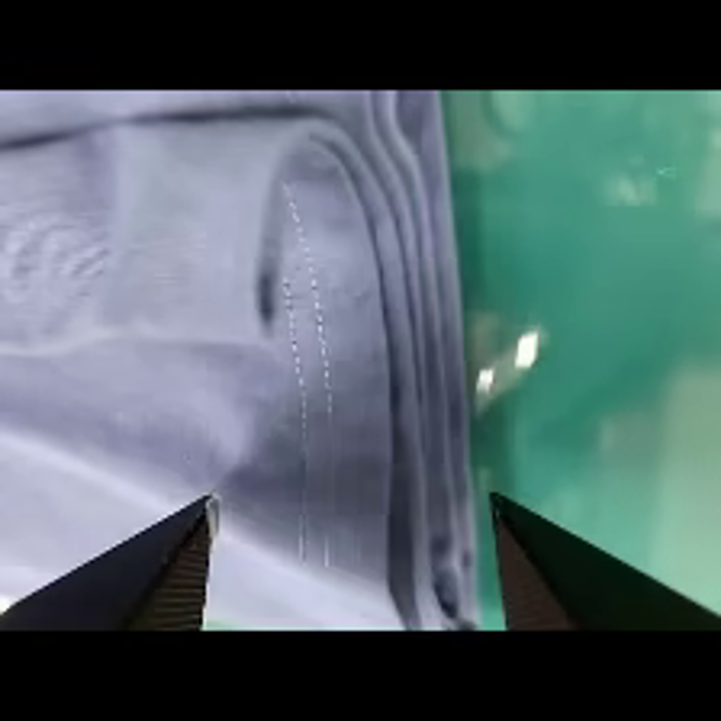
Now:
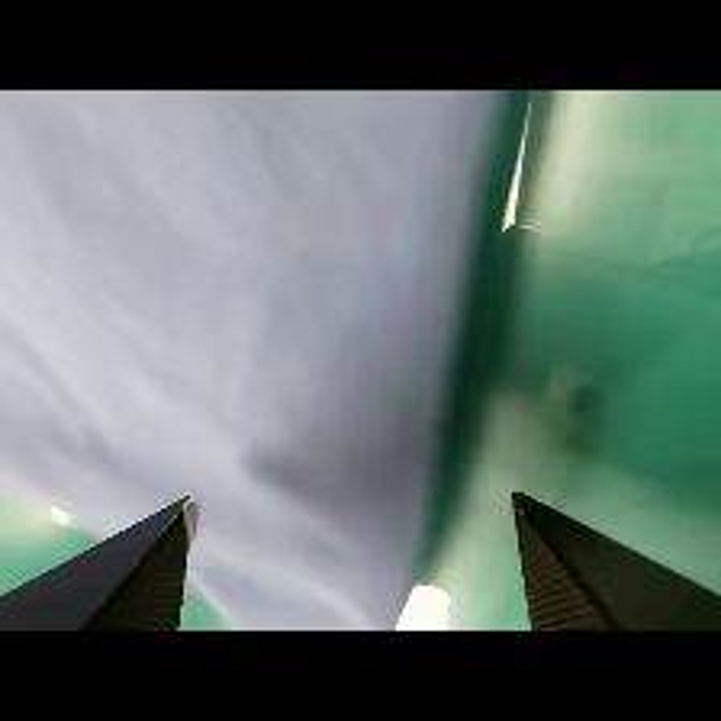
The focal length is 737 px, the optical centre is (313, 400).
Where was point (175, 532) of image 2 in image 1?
on the gripper
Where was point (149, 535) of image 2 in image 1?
on the gripper
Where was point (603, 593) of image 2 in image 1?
on the gripper
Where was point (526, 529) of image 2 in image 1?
on the gripper
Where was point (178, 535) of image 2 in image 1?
on the gripper
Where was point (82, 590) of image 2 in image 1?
on the gripper
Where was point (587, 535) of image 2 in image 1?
on the gripper
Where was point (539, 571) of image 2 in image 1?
on the gripper
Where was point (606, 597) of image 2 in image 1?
on the gripper
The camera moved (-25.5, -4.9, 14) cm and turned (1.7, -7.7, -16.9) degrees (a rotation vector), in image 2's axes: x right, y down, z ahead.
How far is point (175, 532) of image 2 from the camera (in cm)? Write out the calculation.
Same point in image 1: it moves with the camera, so can't triangulate
Depth ≈ 15.5 cm
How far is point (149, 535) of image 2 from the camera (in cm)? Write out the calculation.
Same point in image 1: it moves with the camera, so can't triangulate
Depth ≈ 14.5 cm
